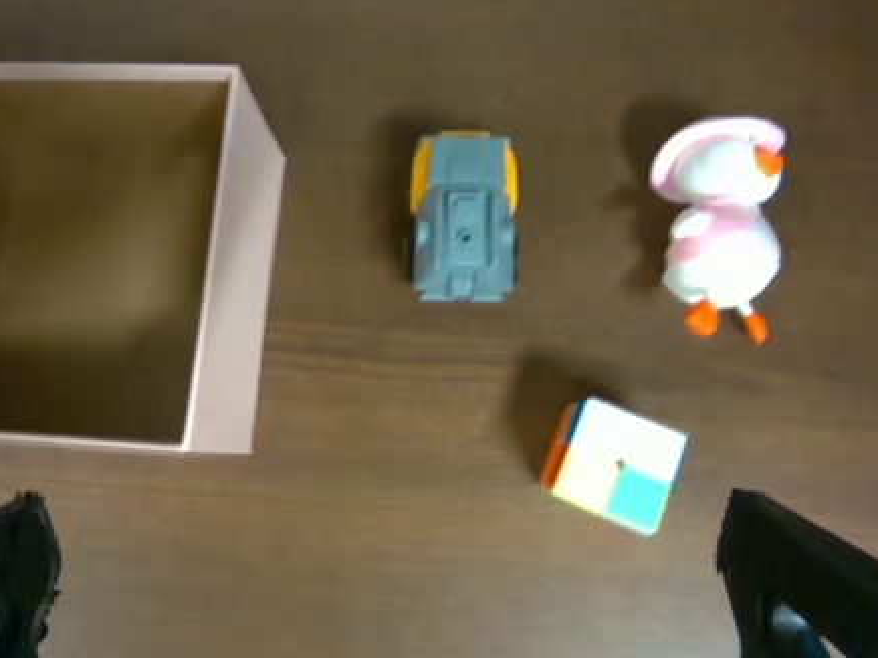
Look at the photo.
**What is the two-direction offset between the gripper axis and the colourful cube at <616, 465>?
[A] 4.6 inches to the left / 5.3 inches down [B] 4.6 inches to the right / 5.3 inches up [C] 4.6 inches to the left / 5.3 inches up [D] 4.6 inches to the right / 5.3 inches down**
D

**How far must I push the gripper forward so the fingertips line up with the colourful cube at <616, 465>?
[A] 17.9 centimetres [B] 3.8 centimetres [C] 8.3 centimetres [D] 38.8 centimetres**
A

